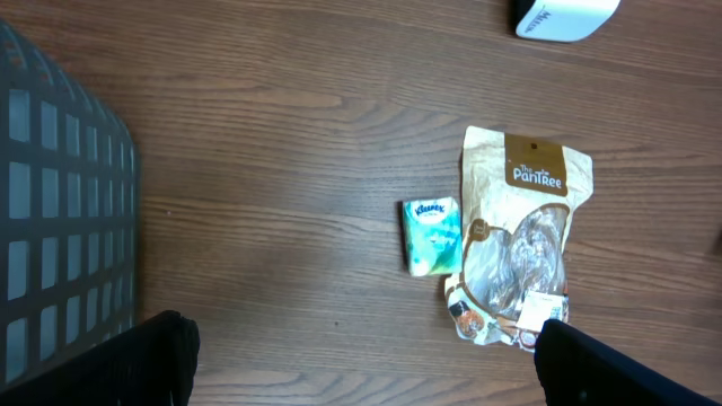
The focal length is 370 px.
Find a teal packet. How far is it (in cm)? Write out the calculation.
Position in the image: (432, 215)
Endpoints: (430, 200), (435, 274)
Size in pixels = sqrt((435 - 430)^2 + (274 - 200)^2) = 74 px
Real size: about 7.3 cm
Distance from the camera = focal length * real size / size in pixels = 370 * 7.3 / 74 = 36.5 cm
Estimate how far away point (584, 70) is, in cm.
42.6
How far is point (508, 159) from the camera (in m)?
0.389
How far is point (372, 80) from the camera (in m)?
0.389
